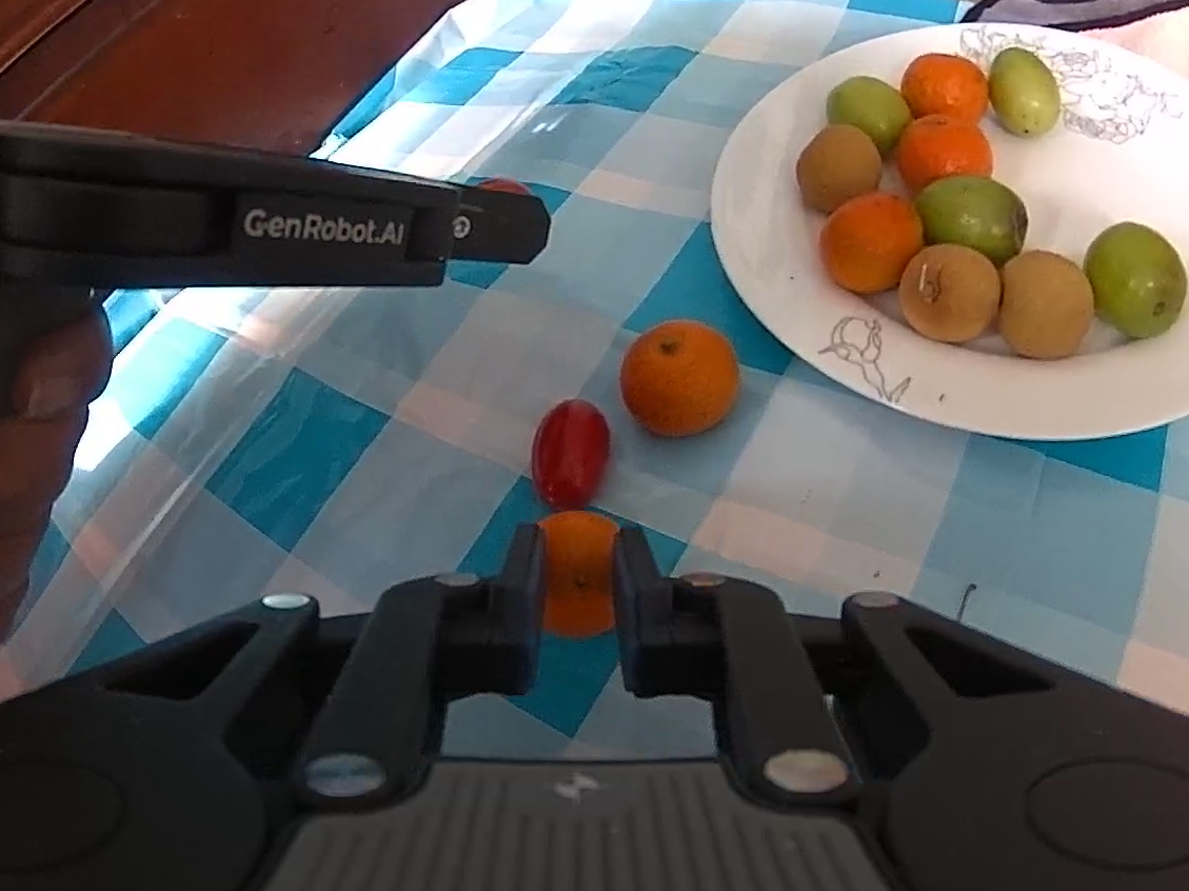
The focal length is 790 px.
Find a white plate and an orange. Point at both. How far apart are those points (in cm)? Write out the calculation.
White plate: pixel (1143, 147), depth ≈ 21.9 cm
Orange: pixel (680, 376), depth ≈ 20.1 cm
Gap across the image ≈ 19.4 cm
Depth gap = 21.9 − 20.1 = 1.8 cm
Total distance = √(gap across the image² + depth gap²) = √(19.4² + 1.8²) = 19.5 cm
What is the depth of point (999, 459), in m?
0.179
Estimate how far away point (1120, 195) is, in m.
0.212
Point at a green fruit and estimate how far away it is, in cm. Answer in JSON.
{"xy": [1137, 276], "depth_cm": 16.4}
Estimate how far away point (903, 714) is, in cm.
6.6
